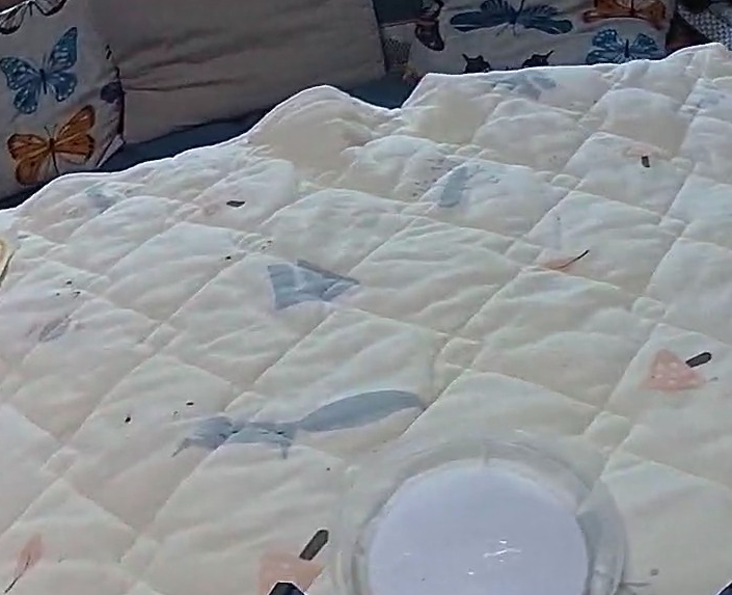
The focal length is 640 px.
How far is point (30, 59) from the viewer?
127.2 centimetres

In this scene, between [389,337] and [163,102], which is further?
[163,102]

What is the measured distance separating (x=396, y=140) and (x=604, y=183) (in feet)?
0.470

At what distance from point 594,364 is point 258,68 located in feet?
4.085

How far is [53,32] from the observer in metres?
1.272

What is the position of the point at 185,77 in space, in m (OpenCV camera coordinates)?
(-0.416, -0.497, 1.337)

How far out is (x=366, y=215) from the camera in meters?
0.367

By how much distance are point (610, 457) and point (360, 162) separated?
0.259 meters

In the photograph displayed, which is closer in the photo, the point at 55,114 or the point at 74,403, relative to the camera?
the point at 74,403

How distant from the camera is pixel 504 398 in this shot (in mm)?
251

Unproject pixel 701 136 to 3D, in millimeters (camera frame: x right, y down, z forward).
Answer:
(232, -126, 408)

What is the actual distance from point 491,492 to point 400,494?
33 millimetres

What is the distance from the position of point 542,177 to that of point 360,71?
1.112m

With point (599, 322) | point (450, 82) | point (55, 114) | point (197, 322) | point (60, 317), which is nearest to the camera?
point (599, 322)

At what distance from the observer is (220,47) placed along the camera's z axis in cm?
131.3

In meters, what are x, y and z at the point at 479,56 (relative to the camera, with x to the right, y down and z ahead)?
(0.221, -0.535, 1.324)

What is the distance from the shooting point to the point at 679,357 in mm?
255

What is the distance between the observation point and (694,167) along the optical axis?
0.381m

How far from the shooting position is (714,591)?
0.172 m

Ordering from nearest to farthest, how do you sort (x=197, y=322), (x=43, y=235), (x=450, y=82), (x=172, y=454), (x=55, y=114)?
(x=172, y=454), (x=197, y=322), (x=43, y=235), (x=450, y=82), (x=55, y=114)

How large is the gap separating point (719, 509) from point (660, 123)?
1.047 feet

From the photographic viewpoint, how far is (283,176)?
416 millimetres

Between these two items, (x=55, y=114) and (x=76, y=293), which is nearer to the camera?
(x=76, y=293)
